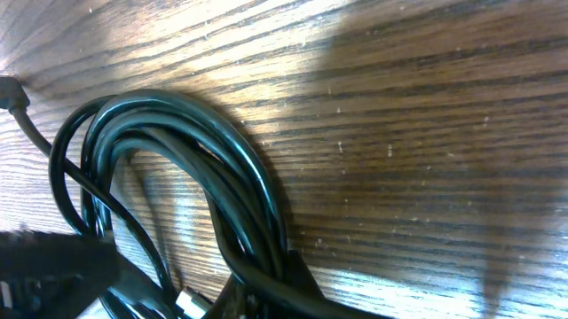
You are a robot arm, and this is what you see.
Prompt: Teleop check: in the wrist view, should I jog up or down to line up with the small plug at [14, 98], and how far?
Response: Move 3.9 centimetres up.

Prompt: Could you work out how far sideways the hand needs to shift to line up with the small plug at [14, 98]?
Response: For the small plug at [14, 98]: 13.2 centimetres left.

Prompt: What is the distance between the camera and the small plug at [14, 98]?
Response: Close to 14.0 centimetres.

